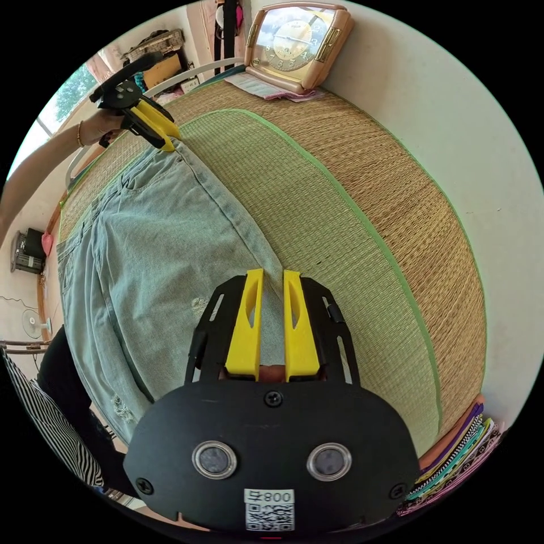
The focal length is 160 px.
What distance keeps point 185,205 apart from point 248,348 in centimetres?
18.7

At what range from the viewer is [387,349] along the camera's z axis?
0.501ft

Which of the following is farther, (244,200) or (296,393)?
(244,200)

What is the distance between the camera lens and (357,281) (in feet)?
0.54

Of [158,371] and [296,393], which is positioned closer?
[296,393]

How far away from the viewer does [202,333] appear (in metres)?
0.07

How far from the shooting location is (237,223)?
166 mm

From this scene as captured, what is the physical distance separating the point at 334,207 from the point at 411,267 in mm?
134

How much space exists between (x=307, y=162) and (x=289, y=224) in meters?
0.10

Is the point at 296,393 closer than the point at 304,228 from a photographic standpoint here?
Yes

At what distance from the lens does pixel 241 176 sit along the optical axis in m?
0.19

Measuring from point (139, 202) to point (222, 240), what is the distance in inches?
6.31

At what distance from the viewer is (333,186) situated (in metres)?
0.18

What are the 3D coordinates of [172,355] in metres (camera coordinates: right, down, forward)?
(-0.118, 0.092, 0.152)

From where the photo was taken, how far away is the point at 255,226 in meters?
0.17

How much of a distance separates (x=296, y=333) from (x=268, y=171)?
8.04 inches

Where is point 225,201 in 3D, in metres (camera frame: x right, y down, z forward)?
(-0.056, -0.089, 0.172)

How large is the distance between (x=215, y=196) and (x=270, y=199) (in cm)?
6.7

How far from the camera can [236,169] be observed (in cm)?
18.8

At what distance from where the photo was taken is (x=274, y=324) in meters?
0.16

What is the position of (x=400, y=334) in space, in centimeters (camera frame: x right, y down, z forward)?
(16.2, 7.2, 15.4)
